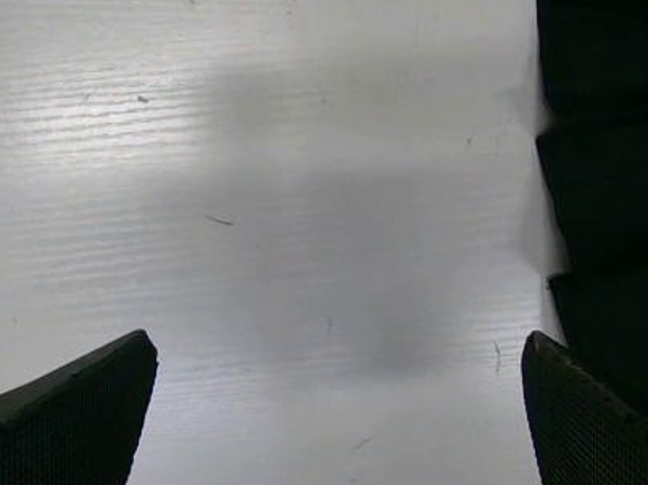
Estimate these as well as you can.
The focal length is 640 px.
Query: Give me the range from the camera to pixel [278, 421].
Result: 292 millimetres
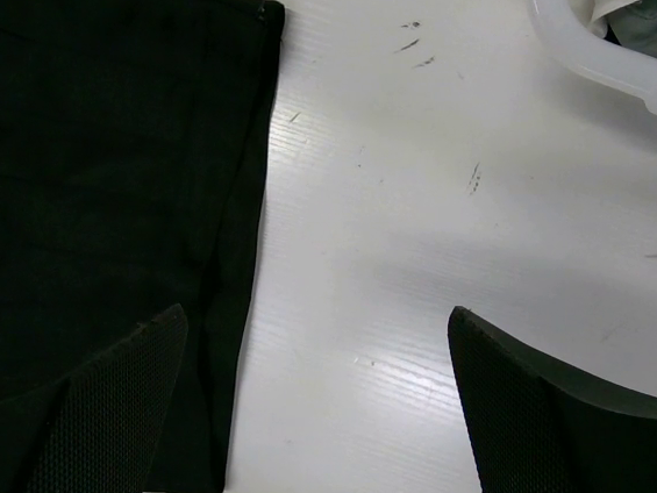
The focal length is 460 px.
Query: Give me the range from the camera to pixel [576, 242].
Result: 280 millimetres
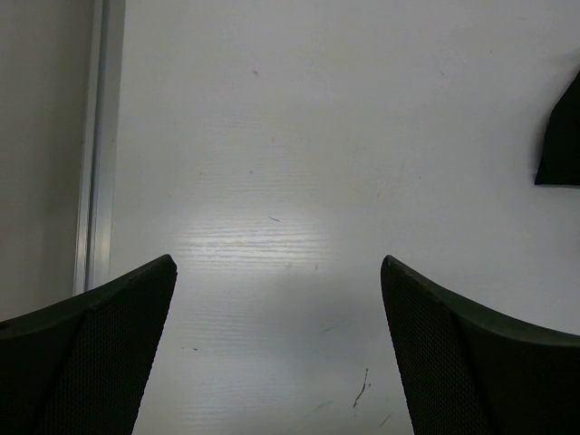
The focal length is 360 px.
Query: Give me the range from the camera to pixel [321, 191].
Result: 383 millimetres
